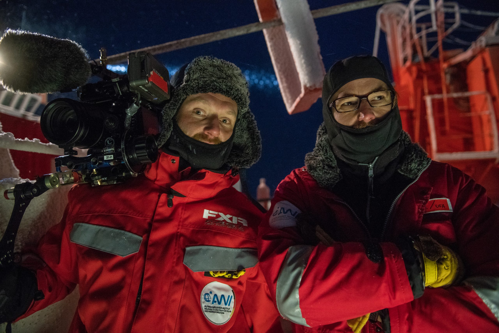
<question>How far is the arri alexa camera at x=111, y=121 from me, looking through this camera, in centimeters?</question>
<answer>72.0 cm from the camera.</answer>
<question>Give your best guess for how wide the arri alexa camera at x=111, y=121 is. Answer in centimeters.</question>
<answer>About 23.2 cm.</answer>
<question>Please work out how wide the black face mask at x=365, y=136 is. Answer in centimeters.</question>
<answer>Close to 18.0 cm.</answer>
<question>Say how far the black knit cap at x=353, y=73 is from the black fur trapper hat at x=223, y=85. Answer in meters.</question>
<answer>roughly 0.340 m</answer>
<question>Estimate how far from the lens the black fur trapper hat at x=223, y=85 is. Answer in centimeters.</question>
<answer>Somewhere near 87.6 cm.</answer>
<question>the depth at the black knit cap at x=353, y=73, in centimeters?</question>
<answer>The black knit cap at x=353, y=73 sits about 80.5 cm away.</answer>
